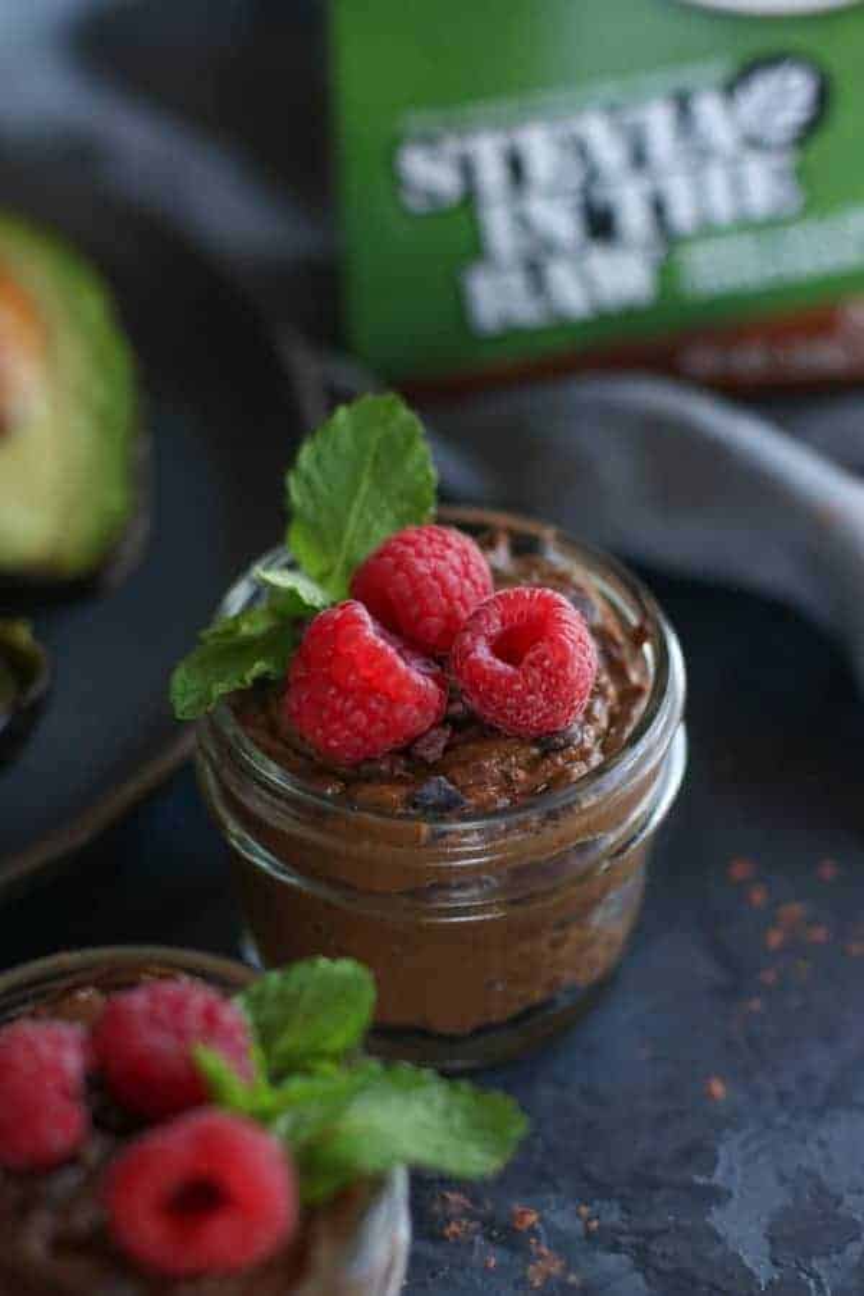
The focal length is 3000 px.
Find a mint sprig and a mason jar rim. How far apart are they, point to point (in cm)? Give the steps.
Mint sprig: at (354, 1089), depth ~ 36.9 cm
Mason jar rim: at (553, 799), depth ~ 41.3 cm
Gap across the image ~ 4.3 cm
Depth gap = 41.3 - 36.9 = 4.4 cm
Distance = sqrt(gap across the image**2 + depth gap**2) = sqrt(4.3**2 + 4.4**2) = 6.2 cm
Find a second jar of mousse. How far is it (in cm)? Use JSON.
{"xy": [467, 825], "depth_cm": 40.9}
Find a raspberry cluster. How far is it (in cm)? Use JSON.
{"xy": [428, 630], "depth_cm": 41.9}
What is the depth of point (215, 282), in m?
0.565
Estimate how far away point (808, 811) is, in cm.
48.9
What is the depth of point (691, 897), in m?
0.476
